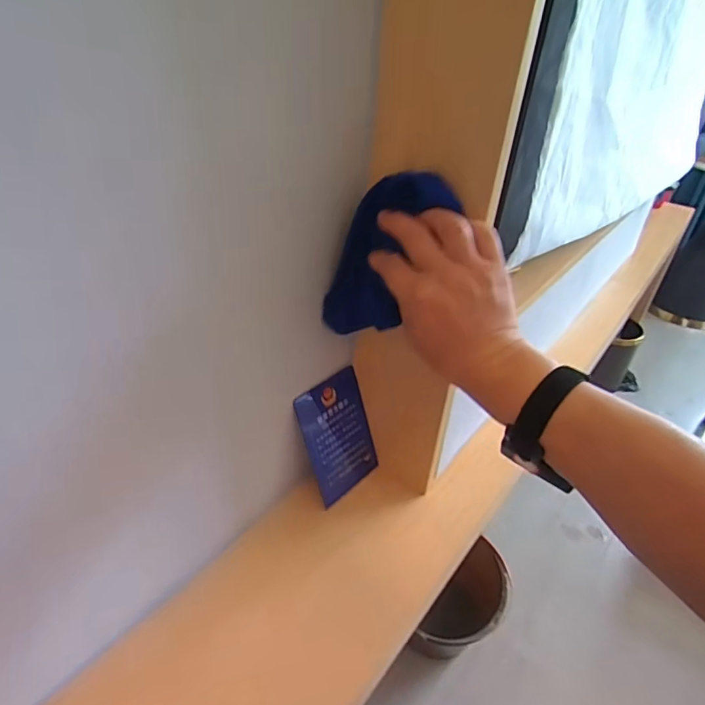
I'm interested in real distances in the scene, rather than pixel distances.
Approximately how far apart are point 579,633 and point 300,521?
100.2 cm

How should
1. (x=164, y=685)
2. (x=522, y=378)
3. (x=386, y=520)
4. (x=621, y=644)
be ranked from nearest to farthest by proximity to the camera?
(x=522, y=378) < (x=164, y=685) < (x=386, y=520) < (x=621, y=644)

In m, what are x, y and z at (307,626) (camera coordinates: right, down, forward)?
(-0.046, 0.283, 0.502)

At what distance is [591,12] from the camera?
429mm

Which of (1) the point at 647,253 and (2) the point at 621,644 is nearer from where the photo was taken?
(2) the point at 621,644

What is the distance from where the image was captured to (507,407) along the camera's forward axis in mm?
391

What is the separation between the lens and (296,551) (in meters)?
0.55

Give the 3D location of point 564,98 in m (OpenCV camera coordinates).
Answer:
(0.192, -0.229, 0.439)

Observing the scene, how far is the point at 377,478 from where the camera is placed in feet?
2.08

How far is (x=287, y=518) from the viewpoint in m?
0.57

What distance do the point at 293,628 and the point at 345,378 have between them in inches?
10.82

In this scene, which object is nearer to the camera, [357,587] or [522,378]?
[522,378]

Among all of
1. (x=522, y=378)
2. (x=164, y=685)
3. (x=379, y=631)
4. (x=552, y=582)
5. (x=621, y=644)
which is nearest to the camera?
(x=522, y=378)

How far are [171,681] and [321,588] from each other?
0.16m

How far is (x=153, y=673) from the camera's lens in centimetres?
45.5

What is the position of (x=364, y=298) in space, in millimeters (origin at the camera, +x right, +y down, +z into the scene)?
(12, -54, 481)

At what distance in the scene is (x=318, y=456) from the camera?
22.57 inches

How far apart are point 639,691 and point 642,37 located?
50.74 inches

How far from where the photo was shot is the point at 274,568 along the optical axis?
531 millimetres

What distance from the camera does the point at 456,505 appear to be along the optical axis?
62.8 cm

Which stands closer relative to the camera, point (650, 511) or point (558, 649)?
point (650, 511)

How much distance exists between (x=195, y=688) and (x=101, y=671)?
9.2 cm

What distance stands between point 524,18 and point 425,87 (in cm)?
8.9
